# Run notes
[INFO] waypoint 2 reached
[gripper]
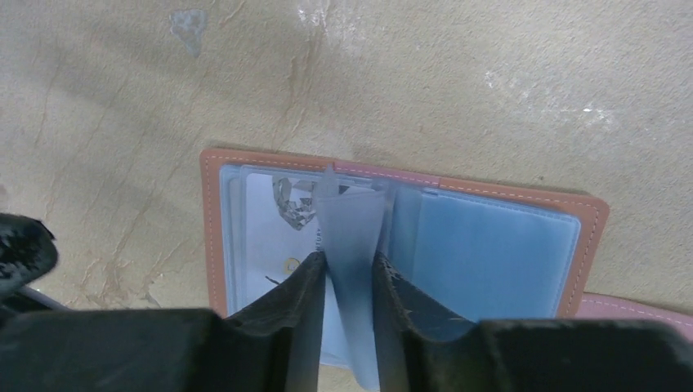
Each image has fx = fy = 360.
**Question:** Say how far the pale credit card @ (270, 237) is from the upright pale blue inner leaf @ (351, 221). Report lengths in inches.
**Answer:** 1.7 inches

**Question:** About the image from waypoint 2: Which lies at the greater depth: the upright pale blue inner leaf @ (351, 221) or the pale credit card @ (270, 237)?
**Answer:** the pale credit card

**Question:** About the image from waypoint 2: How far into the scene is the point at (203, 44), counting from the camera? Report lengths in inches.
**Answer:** 5.6 inches

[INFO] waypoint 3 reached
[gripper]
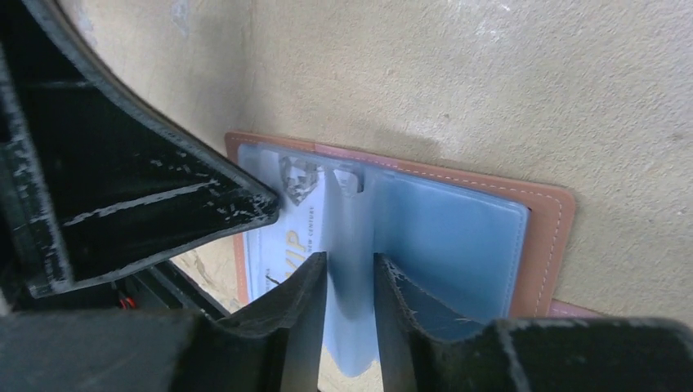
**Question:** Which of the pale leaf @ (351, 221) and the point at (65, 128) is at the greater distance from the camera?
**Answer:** the pale leaf @ (351, 221)

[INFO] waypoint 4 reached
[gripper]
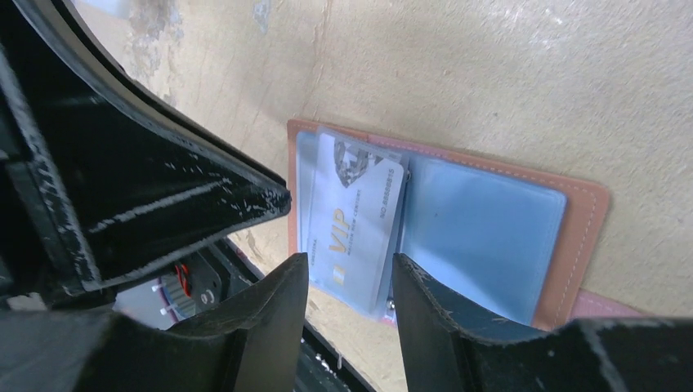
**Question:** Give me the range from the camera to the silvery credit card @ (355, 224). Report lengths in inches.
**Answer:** 7.2 inches

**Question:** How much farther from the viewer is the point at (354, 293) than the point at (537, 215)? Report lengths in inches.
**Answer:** 2.7 inches

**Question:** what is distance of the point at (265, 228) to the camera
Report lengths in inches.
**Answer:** 10.3 inches

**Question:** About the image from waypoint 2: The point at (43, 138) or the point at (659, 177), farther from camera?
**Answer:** the point at (43, 138)

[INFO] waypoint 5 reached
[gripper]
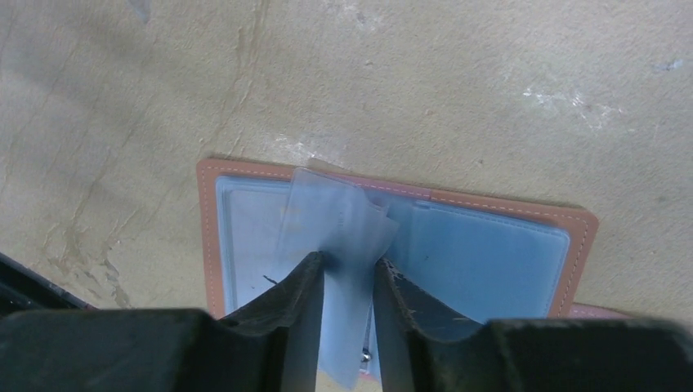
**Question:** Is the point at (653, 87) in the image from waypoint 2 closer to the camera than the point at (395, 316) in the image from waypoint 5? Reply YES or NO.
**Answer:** NO

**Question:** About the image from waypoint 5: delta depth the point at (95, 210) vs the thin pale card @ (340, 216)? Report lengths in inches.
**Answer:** 1.7 inches

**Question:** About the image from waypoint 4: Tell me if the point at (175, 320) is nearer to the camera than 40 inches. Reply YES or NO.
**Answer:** YES

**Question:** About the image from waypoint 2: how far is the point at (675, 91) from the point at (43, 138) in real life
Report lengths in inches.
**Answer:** 10.4 inches

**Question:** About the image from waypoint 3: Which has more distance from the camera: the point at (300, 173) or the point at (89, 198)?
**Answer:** the point at (300, 173)

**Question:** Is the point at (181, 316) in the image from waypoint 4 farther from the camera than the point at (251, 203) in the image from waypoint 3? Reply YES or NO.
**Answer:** YES

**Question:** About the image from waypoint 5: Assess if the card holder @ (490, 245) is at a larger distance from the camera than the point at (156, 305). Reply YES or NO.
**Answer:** NO

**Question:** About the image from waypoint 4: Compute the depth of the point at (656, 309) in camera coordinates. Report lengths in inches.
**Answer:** 4.6 inches

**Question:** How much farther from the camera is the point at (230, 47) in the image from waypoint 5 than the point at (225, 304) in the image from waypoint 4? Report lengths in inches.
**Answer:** 2.0 inches

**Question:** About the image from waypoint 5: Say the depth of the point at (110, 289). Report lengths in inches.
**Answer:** 8.0 inches

